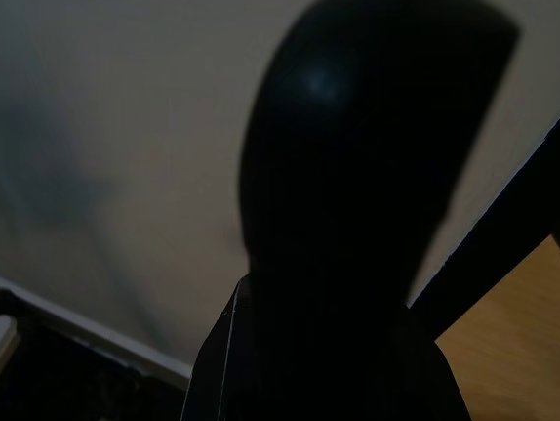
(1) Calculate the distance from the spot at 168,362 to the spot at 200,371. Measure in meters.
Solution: 0.598
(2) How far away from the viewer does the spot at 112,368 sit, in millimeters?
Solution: 655
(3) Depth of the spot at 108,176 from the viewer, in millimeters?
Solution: 385
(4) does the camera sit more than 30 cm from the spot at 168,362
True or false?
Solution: True.
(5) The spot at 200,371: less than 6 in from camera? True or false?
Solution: True.
